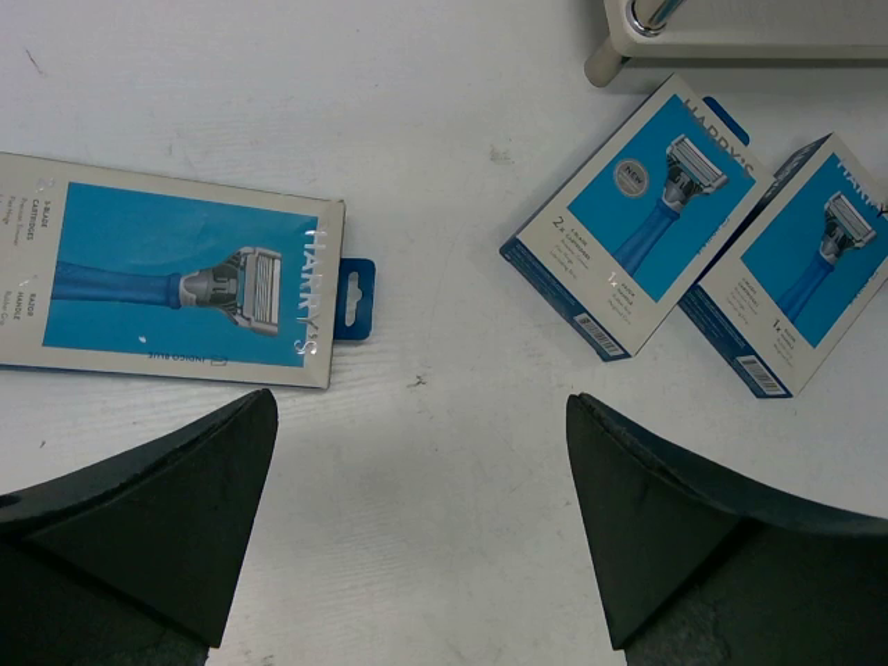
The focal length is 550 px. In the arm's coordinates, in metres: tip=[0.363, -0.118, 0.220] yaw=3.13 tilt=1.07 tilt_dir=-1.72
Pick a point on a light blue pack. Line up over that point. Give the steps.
Light blue pack: pixel (620, 242)
Where the gripper would land: (355, 417)
Error right in the image ~ 0.169 m
Error up in the image ~ 0.120 m
Image right, in the arm's axes = (cos(yaw), sin(yaw)) = (cos(3.13), sin(3.13)) = (-1.000, 0.012)
Image up, in the arm's axes = (-sin(yaw), cos(yaw)) = (-0.012, -1.000)
Move = error right * image right + error up * image up = 0.169 * (-1.000, 0.012) + 0.120 * (-0.012, -1.000) = (-0.170, -0.118) m
Goal = tip + move = (0.363, -0.118) + (-0.170, -0.118) = (0.193, -0.236) m
Distance to move = sqrt((-0.170)**2 + (-0.118)**2) = 0.207 m
Lined up before the move (within 0.02 m)? 0.207 >= 0.02, so no
